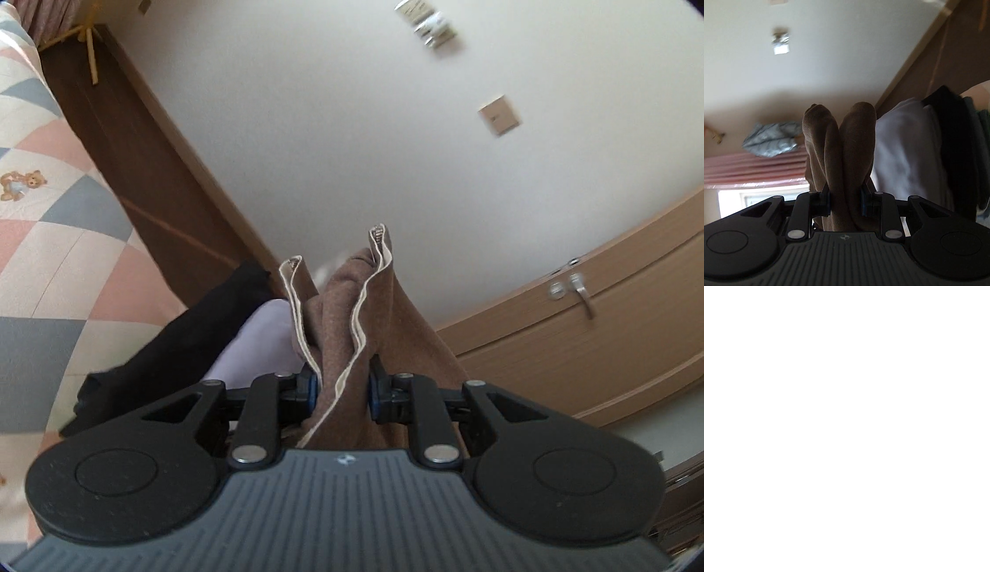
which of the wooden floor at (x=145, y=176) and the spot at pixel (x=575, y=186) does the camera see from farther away The wooden floor at (x=145, y=176).
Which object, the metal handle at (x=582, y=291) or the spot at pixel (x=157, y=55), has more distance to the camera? The spot at pixel (x=157, y=55).
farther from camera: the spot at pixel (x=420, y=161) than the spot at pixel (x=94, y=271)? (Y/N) Y.
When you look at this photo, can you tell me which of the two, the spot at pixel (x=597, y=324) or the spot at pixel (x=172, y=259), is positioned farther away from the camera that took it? The spot at pixel (x=172, y=259).
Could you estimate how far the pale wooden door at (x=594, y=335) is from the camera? About 87.0 cm.
